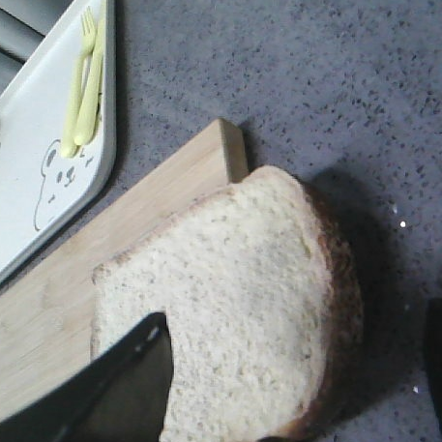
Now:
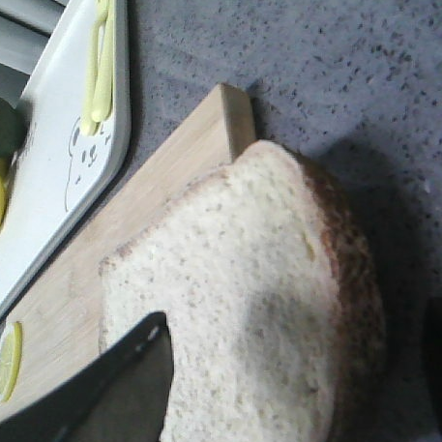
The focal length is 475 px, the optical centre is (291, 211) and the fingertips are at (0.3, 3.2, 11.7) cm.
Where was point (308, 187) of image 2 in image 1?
[307, 201]
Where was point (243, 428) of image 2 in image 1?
[243, 394]
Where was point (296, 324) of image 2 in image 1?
[294, 307]
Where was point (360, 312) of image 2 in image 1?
[346, 296]
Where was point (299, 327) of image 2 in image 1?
[296, 309]
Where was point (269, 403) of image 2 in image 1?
[268, 371]
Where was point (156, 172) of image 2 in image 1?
[148, 192]
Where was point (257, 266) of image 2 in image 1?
[260, 264]
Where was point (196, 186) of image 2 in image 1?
[202, 201]
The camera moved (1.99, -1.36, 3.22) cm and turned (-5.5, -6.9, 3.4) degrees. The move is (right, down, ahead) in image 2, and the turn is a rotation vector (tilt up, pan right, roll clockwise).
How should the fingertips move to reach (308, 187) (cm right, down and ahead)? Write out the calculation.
Same point in image 1: (307, 201)
Lens distortion: small
With the camera's turn undone = (307, 201) rotated by (5.5, 6.9, -3.4) degrees = (363, 152)
Disparity in x = 363 − 308 = 55 px
Pixels from centre = 363 − 291 = 72 px
Depth = (focal length × move right − pixels from centre × move ahead) ÷ disparity = (475 × 1.99 − 72 × 3.22) ÷ 55 = (945.25 − 231.84) ÷ 55 = 713.41 ÷ 55 = 13.0 cm
Right of the camera = (x − centre x) × depth ÷ focal length = (308 − 291) × 13.0 ÷ 475 = 0.5 cm
Down from the camera = (y − centre y) × depth ÷ focal length = (187 − 211) × 13.0 ÷ 475 = -0.7 cm
Offset = (right, down, depth) − fingertips = (0.5, -0.7, 13.0) − (0.3, 3.2, 11.7) = (0.2, -3.9, 1.3) cm
Between the fingers? no
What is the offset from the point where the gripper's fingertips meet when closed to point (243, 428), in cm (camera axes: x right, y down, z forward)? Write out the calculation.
Same point in image 1: (243, 394)
Lens distortion: small
With the camera's turn undone = (243, 394) rotated by (5.5, 6.9, -3.4) degrees = (310, 344)
Disparity in y = 344 − 428 = -84 px
Pixels from centre = 344 − 211 = 133 px
Depth = (focal length × move down − pixels from centre × move ahead) ÷ disparity = (475 × (-1.36) − 133 × 3.22) ÷ (-84) = (-646 − 428.26) ÷ (-84) = -1074.26 ÷ (-84) = 12.8 cm
Right of the camera = (x − centre x) × depth ÷ focal length = (243 − 291) × 12.8 ÷ 475 = -1.3 cm
Down from the camera = (y − centre y) × depth ÷ focal length = (428 − 211) × 12.8 ÷ 475 = 5.8 cm
Offset = (right, down, depth) − fingertips = (-1.3, 5.8, 12.8) − (0.3, 3.2, 11.7) = (-1.6, 2.6, 1.1) cm
Between the fingers? no
